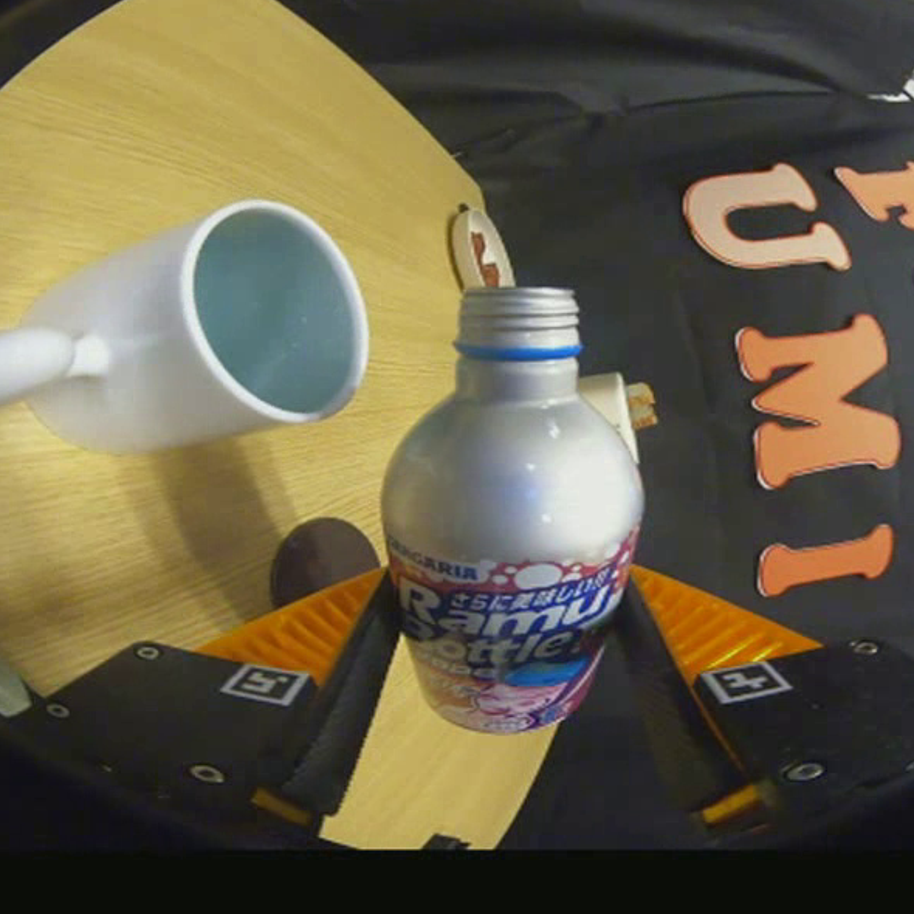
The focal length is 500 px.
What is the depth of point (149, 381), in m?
0.100
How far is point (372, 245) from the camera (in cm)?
41.0
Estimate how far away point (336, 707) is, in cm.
7.1
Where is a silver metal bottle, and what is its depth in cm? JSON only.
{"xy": [511, 501], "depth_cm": 9.9}
